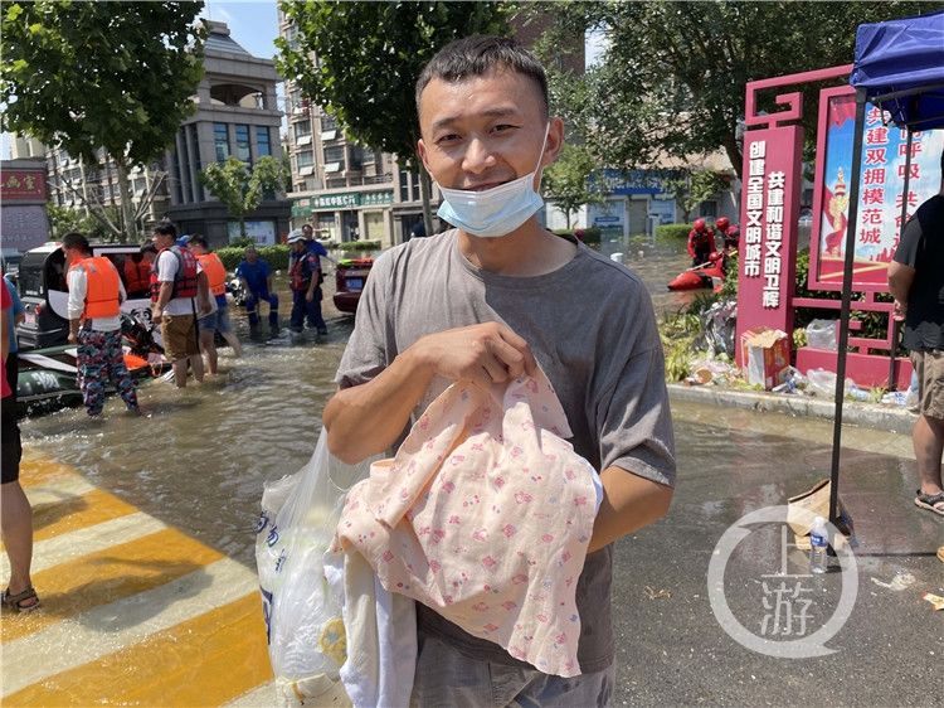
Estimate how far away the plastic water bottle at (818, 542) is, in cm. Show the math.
Opposite edges: (819, 516), (819, 574)
Actual size ≈ 30.2 cm
Size in the image = 574 - 516 = 58 px
Focal length ≈ 700 px
Distance from the camera = focal length · actual size / size in the image = 700 · 30.2 / 58 = 364.5 cm
